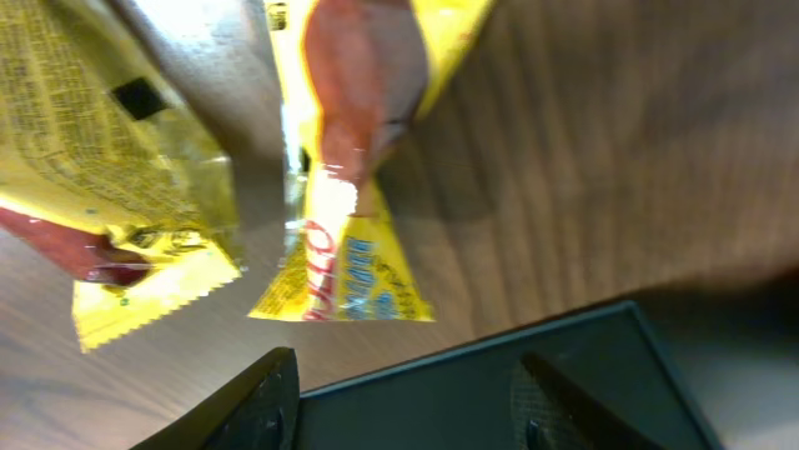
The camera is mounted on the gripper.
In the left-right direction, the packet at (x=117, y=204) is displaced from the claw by 0.067 m to the left.
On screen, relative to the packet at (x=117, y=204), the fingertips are lower.
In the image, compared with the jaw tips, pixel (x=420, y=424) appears lower.
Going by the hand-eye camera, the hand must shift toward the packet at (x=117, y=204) up.
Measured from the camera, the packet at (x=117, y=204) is 0.096 m away.
